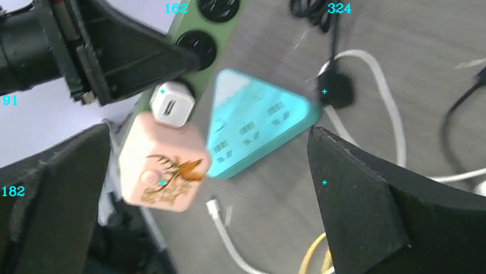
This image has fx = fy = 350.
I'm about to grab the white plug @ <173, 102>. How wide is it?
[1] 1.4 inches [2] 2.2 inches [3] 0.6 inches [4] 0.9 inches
1

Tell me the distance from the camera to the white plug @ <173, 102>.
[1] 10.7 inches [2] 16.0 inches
1

